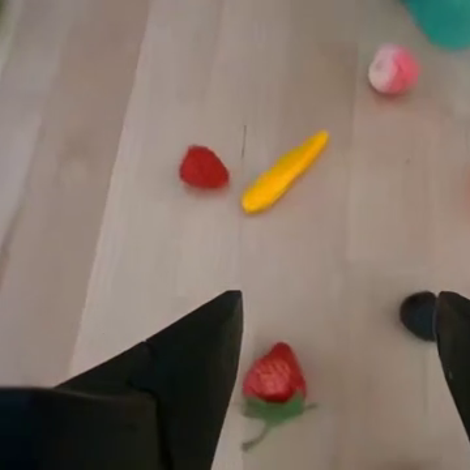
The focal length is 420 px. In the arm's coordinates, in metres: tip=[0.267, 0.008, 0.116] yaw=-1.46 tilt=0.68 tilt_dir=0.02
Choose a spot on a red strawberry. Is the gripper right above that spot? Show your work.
Red strawberry: at (204, 174)
Where the gripper would land: (300, 347)
Offset right in the image ≈ -0.053 m
Offset up in the image ≈ 0.091 m
Image right, in the arm's axes = (cos(yaw), sin(yaw)) = (cos(-1.46), sin(-1.46)) = (0.111, -0.994)
Image up, in the arm's axes = (-sin(yaw), cos(yaw)) = (0.994, 0.111)
Move = offset right × image right + offset up × image up = -0.053 × (0.111, -0.994) + 0.091 × (0.994, 0.111) = (0.085, 0.063) m
Target = tip + move = (0.267, 0.008) + (0.085, 0.063) = (0.352, 0.071) m
Distance to move = √(0.085² + 0.063²) = 0.106 m
Lined up (within 0.02 m)? 0.106 ≥ 0.02, so no
